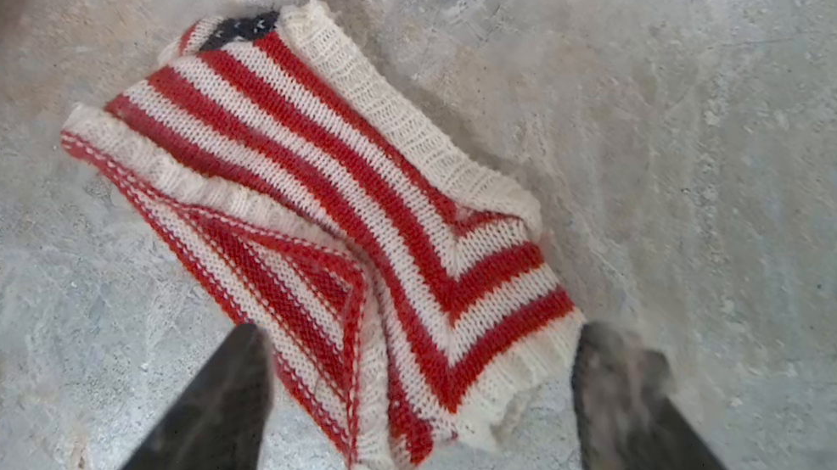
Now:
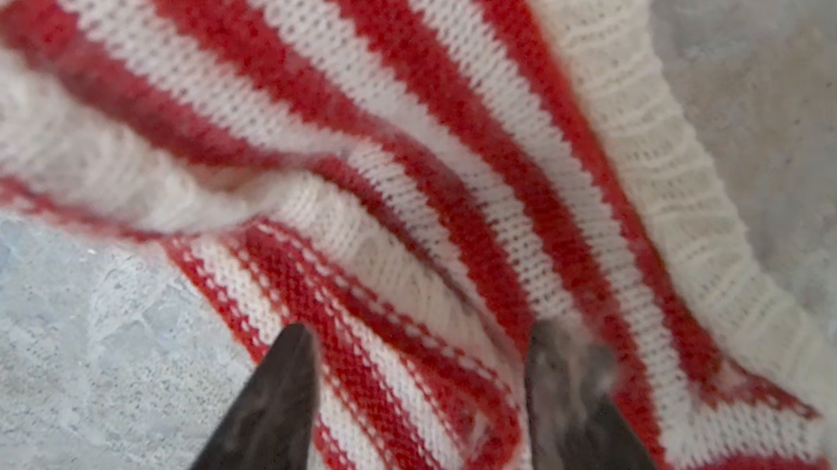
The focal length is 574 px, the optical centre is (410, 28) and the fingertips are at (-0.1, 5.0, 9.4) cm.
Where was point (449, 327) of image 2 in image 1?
[318, 239]
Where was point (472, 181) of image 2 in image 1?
[309, 156]
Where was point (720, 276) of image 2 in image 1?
[448, 169]
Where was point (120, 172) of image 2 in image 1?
[145, 155]
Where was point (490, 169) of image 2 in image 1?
[315, 147]
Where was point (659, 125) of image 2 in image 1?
[390, 104]
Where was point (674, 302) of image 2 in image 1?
[430, 190]
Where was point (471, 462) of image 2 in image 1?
[346, 325]
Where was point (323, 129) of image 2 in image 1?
[232, 138]
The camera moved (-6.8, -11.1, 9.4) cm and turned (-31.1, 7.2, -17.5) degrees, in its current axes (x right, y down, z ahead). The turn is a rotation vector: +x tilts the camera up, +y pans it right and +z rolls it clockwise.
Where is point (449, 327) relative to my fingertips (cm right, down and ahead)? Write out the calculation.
In image 1: (318, 239)
Lens distortion: small
Corrected for the turn = (318, 239) rotated by (31.1, -7.2, 17.5) degrees = (234, -126)
Shift in y = -126 - 327 = -453 px
Pixels from centre = -126 - 28 = -154 px
Depth = (focal length * move down - pixels from centre * move ahead) / shift = (574 * (-11.1) - (-154) * 9.4) / (-453) = (-6371.4 - (-1447.6)) / (-453) = -4923.8 / (-453) = 10.9 cm
Right of the camera: about 0.8 cm
Down from the camera: about 5.3 cm
Offset = (right, down, depth) - fingertips = (0.8, 5.3, 10.9) - (-0.1, 5.0, 9.4) = (0.9, 0.3, 1.5) cm
Between the fingers? maybe
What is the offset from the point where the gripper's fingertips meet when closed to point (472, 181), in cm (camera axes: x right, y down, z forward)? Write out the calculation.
In image 1: (309, 156)
Lens distortion: small
Corrected for the turn = (309, 156) rotated by (31.1, -7.2, 17.5) degrees = (239, -213)
Shift in y = -213 - 181 = -394 px
Pixels from centre = -213 - 28 = -241 px
Depth = (focal length * move down - pixels from centre * move ahead) / shift = (574 * (-11.1) - (-241) * 9.4) / (-394) = (-6371.4 - (-2265.4)) / (-394) = -4106 / (-394) = 10.4 cm
Right of the camera: about 1.1 cm
Down from the camera: about 2.6 cm
Offset = (right, down, depth) - fingertips = (1.1, 2.6, 10.4) - (-0.1, 5.0, 9.4) = (1.2, -2.4, 1.0) cm
Between the fingers? no
